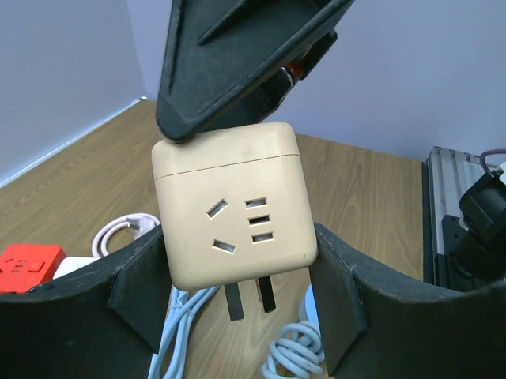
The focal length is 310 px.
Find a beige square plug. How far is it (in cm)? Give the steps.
Pixel: (236, 217)
Endpoints: (220, 130), (247, 279)
Apparent span = √((247 - 220)² + (279 - 130)²) = 151 px
Actual span ≈ 5.5 cm
Depth = focal length · actual span / apparent span = 310 · 5.5 / 151 = 11.3 cm
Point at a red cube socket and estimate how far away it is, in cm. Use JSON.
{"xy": [27, 264], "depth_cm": 32.1}
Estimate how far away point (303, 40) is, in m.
0.106
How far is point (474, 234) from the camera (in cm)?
38.7
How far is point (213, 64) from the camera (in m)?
0.108
